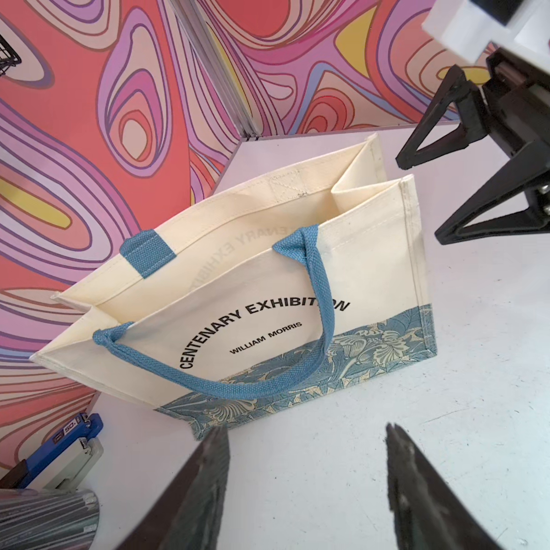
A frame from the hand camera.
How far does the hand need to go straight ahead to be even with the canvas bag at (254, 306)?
~16.6 cm

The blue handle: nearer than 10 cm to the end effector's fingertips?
nope

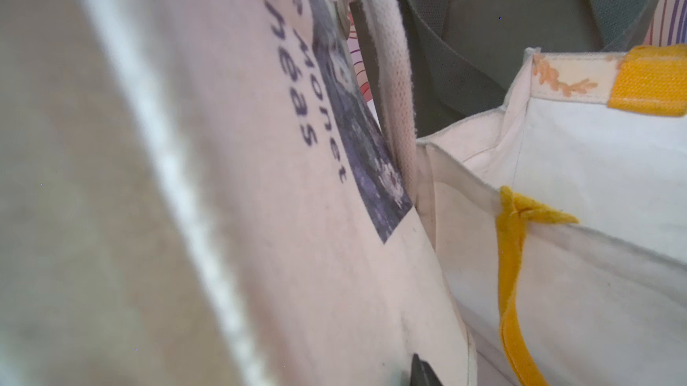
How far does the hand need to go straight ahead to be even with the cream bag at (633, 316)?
~3.1 cm

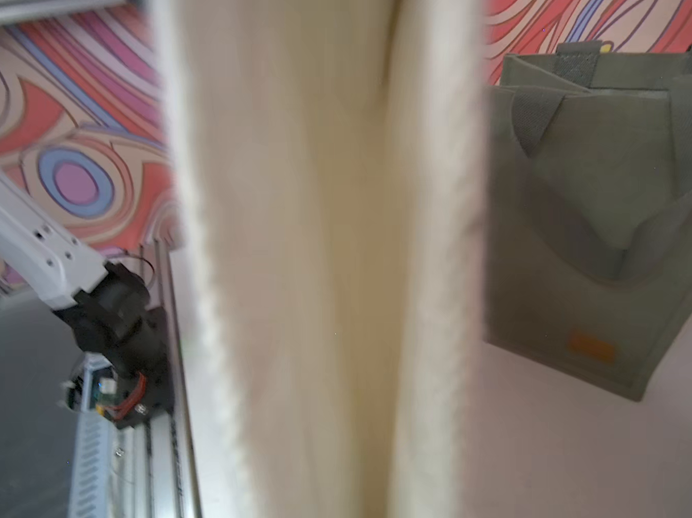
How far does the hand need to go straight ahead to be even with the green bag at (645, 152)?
~25.6 cm

